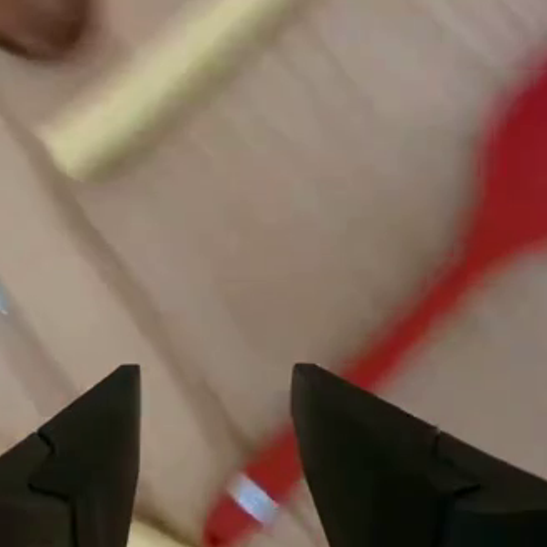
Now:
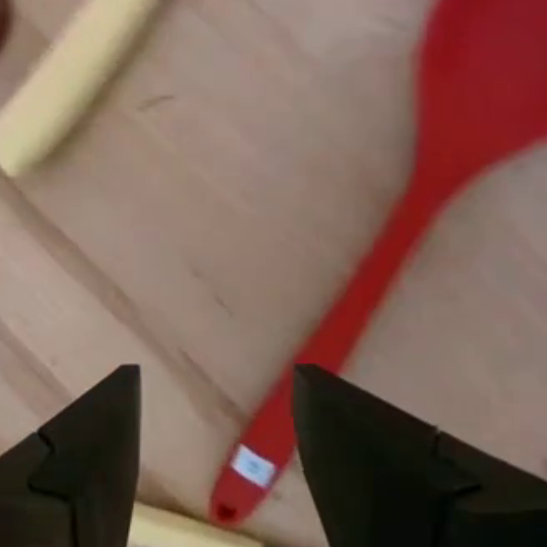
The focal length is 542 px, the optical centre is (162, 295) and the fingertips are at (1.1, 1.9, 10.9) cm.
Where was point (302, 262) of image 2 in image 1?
[334, 310]
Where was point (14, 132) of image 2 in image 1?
[80, 134]
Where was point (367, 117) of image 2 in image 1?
[426, 186]
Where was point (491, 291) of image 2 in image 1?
[513, 372]
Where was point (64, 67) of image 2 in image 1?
[148, 83]
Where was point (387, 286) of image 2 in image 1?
[413, 345]
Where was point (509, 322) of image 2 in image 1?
[525, 404]
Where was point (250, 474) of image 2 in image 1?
[246, 504]
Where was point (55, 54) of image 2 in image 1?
[138, 70]
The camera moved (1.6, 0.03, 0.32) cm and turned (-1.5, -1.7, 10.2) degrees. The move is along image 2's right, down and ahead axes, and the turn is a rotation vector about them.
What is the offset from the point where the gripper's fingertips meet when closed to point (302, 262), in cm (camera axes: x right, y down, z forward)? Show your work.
In image 1: (334, 310)
Lens distortion: small
Corrected for the turn = (334, 310) rotated by (1.5, 1.7, -10.2) degrees = (351, 264)
Disparity in x = 351 - 302 = 49 px
Pixels from centre = 351 - 162 = 189 px
Depth = (focal length · move right - pixels from centre · move ahead) / disparity = (542 · 1.6 - 189 · 0.32) / 49 = (867.2 - 60.48) / 49 = 806.72 / 49 = 16.5 cm
Right of the camera = (x - centre x) · depth / focal length = (302 - 162) · 16.5 / 542 = 4.3 cm
Down from the camera = (y - centre y) · depth / focal length = (262 - 295) · 16.5 / 542 = -1.0 cm
From the fingertips = (right, down, depth) - fingertips = (4.3, -1.0, 16.5) - (1.1, 1.9, 10.9) = (3.2, -2.9, 5.6) cm
Between the fingers? no
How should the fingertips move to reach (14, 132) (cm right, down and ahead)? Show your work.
In image 1: (80, 134)
Lens distortion: small
Corrected for the turn = (80, 134) rotated by (1.5, 1.7, -10.2) degrees = (67, 135)
Disparity in x = 67 - 14 = 53 px
Pixels from centre = 67 - 162 = -95 px
Depth = (focal length · move right - pixels from centre · move ahead) / disparity = (542 · 1.6 - (-95) · 0.32) / 53 = (867.2 - (-30.4)) / 53 = 897.6 / 53 = 16.9 cm
Right of the camera = (x - centre x) · depth / focal length = (14 - 162) · 16.9 / 542 = -4.6 cm
Down from the camera = (y - centre y) · depth / focal length = (132 - 295) · 16.9 / 542 = -5.1 cm
From the fingertips = (right, down, depth) - fingertips = (-4.6, -5.1, 16.9) - (1.1, 1.9, 10.9) = (-5.7, -7.0, 6.0) cm
Between the fingers? no
